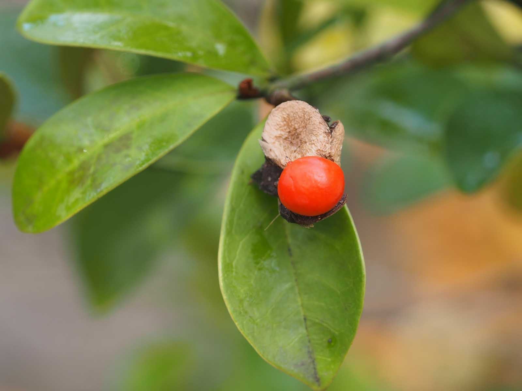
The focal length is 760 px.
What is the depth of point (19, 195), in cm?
13.0
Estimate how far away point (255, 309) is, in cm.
11.5
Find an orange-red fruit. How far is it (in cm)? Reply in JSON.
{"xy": [311, 185], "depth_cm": 10.5}
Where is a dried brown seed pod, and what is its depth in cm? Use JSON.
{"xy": [294, 144], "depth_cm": 11.3}
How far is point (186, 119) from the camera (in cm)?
12.4
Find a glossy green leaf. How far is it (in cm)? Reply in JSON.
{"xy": [108, 142], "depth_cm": 12.2}
